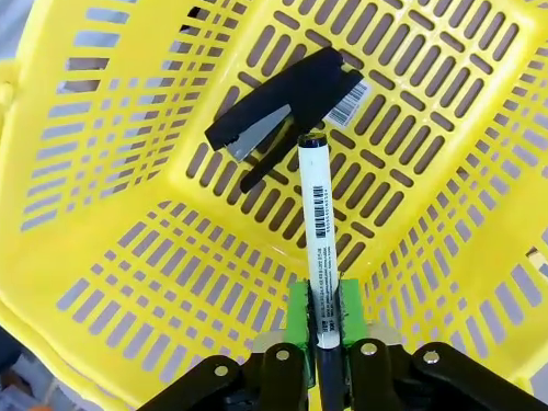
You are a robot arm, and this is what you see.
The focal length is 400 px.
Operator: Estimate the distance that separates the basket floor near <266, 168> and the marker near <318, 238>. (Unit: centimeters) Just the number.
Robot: 17.0
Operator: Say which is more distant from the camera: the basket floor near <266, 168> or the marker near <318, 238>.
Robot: basket floor
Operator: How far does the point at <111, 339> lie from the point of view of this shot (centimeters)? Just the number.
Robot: 20.5
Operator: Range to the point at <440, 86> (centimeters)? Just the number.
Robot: 26.2
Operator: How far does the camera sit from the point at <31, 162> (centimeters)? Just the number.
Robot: 16.4
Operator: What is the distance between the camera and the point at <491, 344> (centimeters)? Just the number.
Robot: 15.6
